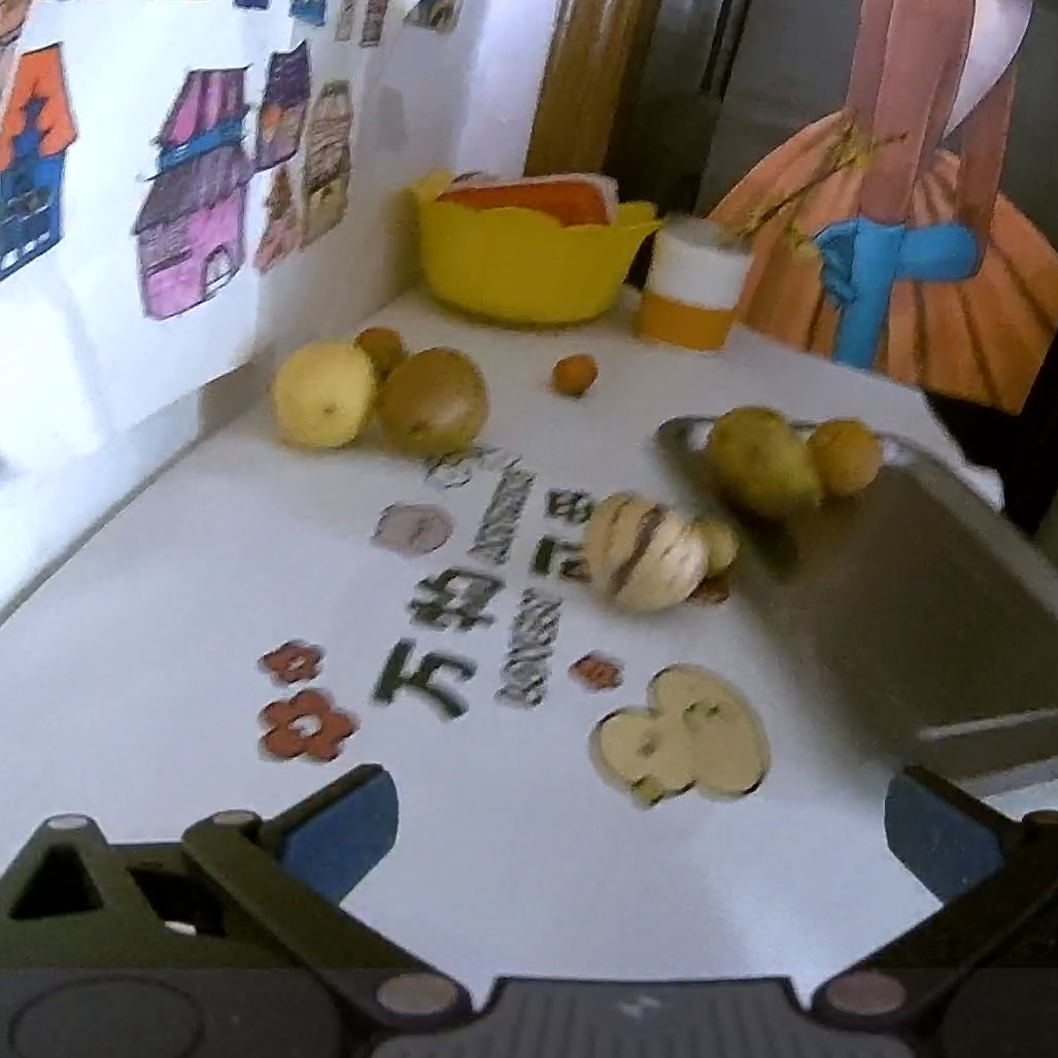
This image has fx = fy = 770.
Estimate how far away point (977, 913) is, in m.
0.069
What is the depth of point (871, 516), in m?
0.429
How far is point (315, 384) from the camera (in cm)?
33.2
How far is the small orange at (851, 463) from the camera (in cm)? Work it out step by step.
Physical size ≈ 4.4 cm
Edges: (837, 420), (861, 492)
Apparent size = √((861 − 837)² + (492 − 420)²) = 76 px
Distance = focal length × physical size ÷ apparent size = 770 × 4.4 ÷ 76 = 44.6 cm
